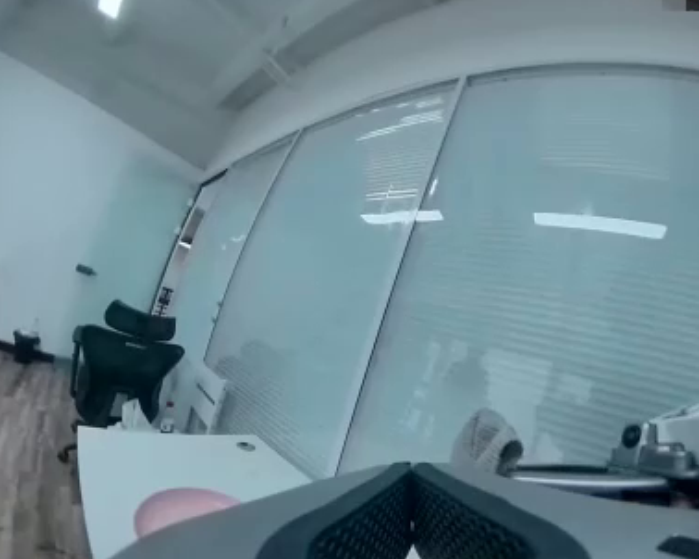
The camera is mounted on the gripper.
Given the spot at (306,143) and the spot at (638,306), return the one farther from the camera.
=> The spot at (306,143).
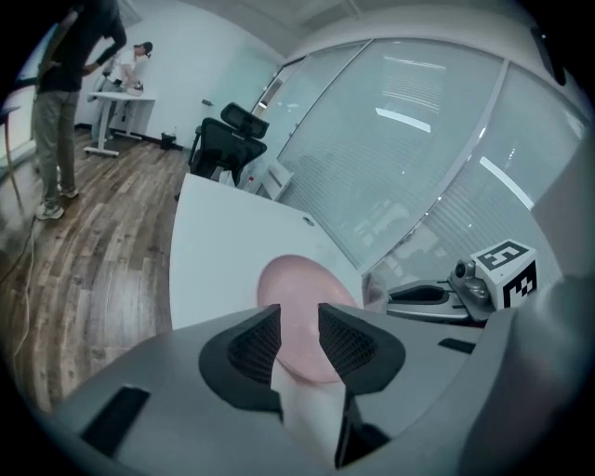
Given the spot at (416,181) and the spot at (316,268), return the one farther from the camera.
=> The spot at (416,181).
